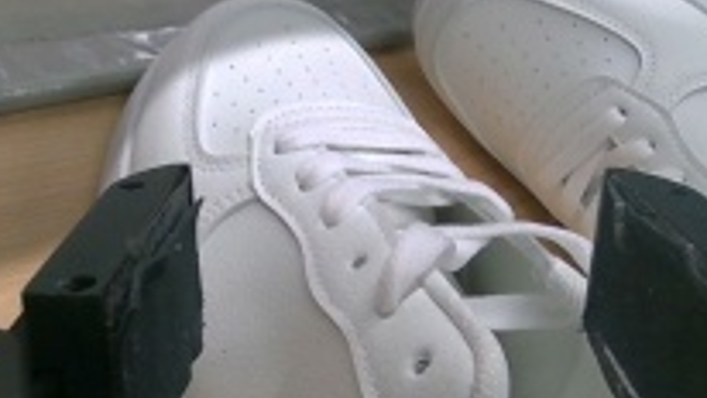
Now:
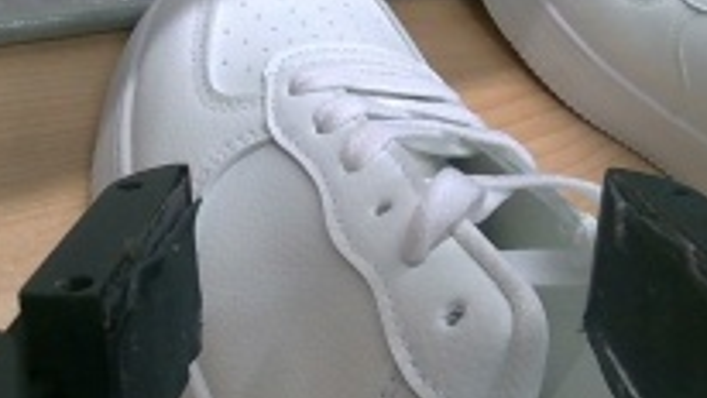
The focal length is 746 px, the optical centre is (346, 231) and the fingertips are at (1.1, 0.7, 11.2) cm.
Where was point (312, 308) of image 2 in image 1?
[294, 359]
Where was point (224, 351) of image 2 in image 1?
out of view
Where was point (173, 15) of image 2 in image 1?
[166, 79]
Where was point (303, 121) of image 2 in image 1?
[286, 179]
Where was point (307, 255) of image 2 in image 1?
[289, 308]
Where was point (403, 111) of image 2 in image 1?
[382, 165]
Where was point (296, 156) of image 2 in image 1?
[280, 213]
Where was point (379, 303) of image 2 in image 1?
[354, 354]
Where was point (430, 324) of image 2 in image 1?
[399, 373]
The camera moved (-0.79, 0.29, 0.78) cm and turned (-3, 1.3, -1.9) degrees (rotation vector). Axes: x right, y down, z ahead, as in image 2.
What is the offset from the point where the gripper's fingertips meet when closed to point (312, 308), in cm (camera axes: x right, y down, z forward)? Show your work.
In image 1: (294, 359)
Lens distortion: small
Corrected for the turn = (294, 359) rotated by (3, -1.3, 1.9) degrees = (274, 317)
Disparity in x = 274 − 312 = -38 px
Pixels from centre = 274 − 346 = -72 px
Depth = (focal length × move right − pixels from centre × move ahead) / disparity = (746 × (-0.79) − (-72) × 0.78) / (-38) = (-589.34 − (-56.16)) / (-38) = -533.18 / (-38) = 14.0 cm
Right of the camera = (x − centre x) × depth / focal length = (312 − 346) × 14.0 / 746 = -0.6 cm
Down from the camera = (y − centre y) × depth / focal length = (308 − 231) × 14.0 / 746 = 1.4 cm
From the fingertips = (right, down, depth) − fingertips = (-0.6, 1.4, 14.0) − (1.1, 0.7, 11.2) = (-1.7, 0.7, 2.8) cm
Would closing now pinch that exact spot? no
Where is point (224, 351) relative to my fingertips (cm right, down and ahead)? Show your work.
In image 1: out of view, so can't triangulate
Depth by eye ≈ 15.6 cm
Right of the camera = (x − centre x) × depth / focal length = (224 − 346) × 15.6 / 746 = -2.6 cm
Down from the camera = (y − centre y) × depth / focal length = (351 − 231) × 15.6 / 746 = 2.5 cm
From the fingertips = (right, down, depth) − fingertips = (-2.6, 2.5, 15.6) − (1.1, 0.7, 11.2) = (-3.7, 1.8, 4.4) cm
Would closing now pinch that exact spot? no
